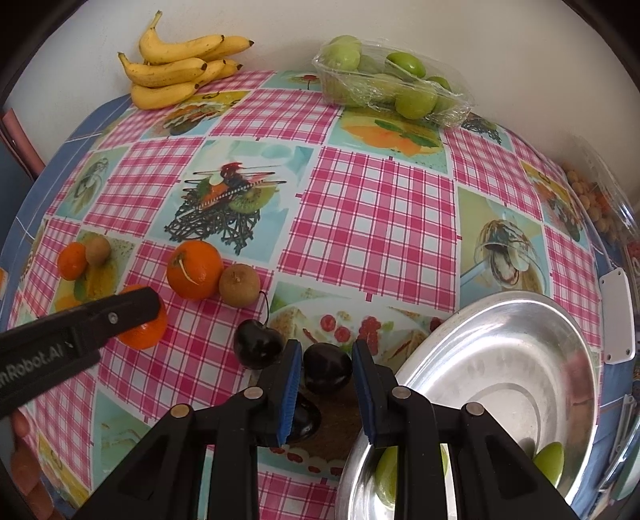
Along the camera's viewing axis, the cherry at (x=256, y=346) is 121 mm out.
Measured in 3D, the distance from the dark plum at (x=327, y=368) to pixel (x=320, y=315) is 38 mm.
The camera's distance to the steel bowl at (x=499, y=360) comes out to 137 mm.
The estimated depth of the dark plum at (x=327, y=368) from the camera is 119 mm.
